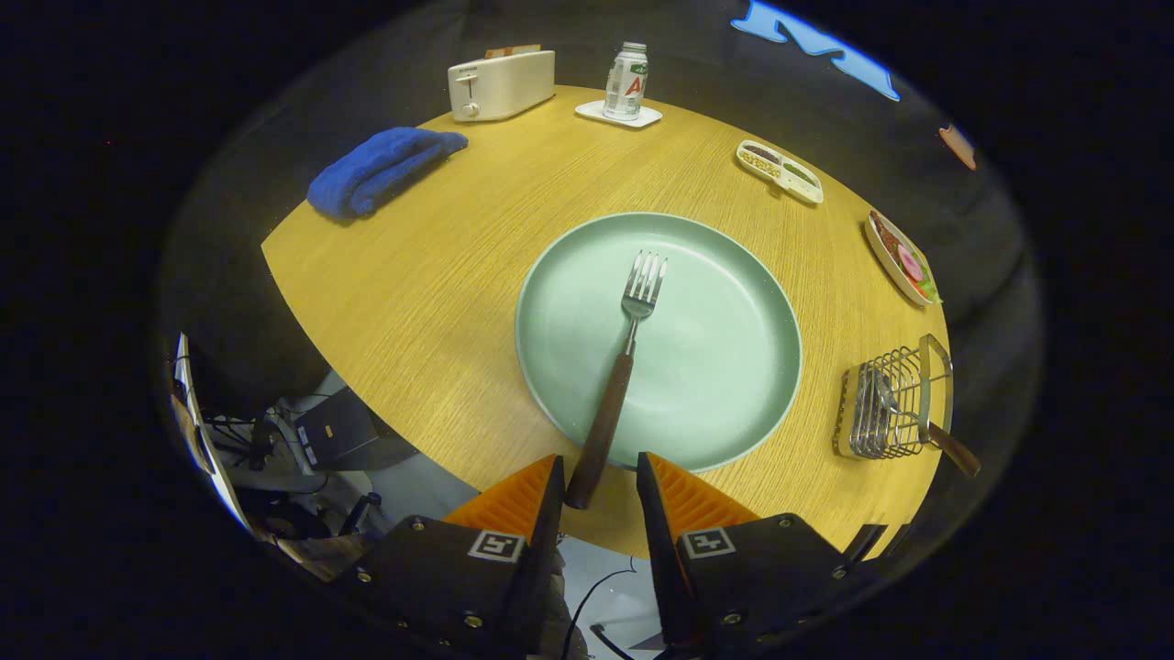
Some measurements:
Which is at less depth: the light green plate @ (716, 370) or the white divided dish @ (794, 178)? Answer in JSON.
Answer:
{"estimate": "light green plate"}
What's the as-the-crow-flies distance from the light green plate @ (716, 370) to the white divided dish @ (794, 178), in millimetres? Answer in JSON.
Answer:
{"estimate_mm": 418}
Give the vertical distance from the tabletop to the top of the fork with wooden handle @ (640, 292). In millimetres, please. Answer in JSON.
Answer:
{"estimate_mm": 51}
